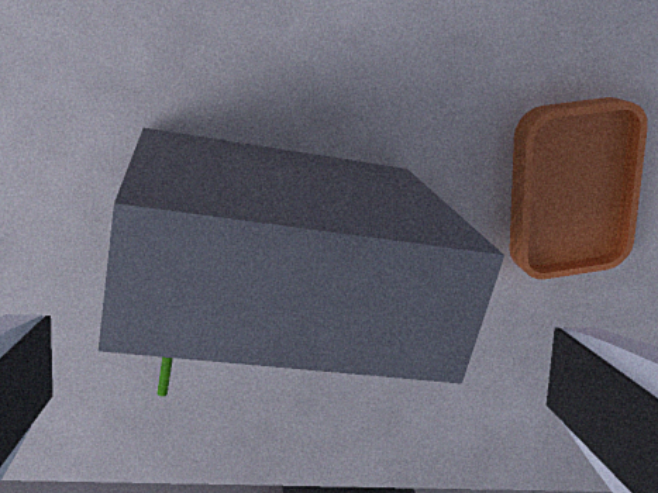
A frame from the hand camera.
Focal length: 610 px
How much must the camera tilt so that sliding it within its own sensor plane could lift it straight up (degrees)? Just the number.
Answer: 64
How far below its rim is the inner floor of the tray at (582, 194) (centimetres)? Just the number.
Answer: 0.8
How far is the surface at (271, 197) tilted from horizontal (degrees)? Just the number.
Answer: 90
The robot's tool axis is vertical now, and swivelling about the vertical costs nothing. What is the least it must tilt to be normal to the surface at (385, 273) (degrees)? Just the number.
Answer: 0
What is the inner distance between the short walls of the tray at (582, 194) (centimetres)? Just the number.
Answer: 7.4
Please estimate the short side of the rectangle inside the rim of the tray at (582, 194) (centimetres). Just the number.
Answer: 4.9
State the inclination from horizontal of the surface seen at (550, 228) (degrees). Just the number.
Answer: 0
